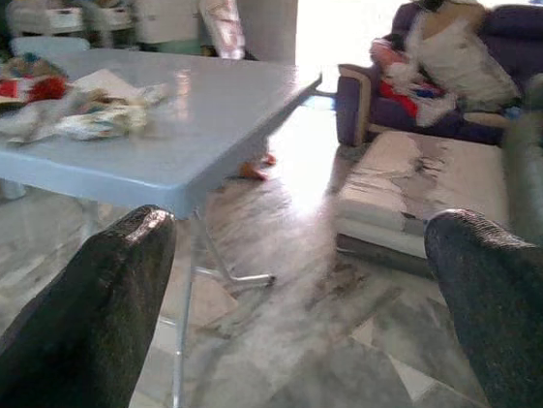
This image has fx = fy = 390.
What is the depth value of pixel (135,219), in inches? Leave out the unit.

3.5

In this picture, how far from the camera is pixel (235,145), in inches? Leave out the unit.

19.6

What distance separates pixel (256,337) from the camera, in inches? Leave out the unit.

43.7

Say the depth of pixel (168,350). Use inches. Leave out the unit.

41.9

Next, the distance between pixel (154,404) and pixel (340,328). Use inches. Leave out the unit.

21.2

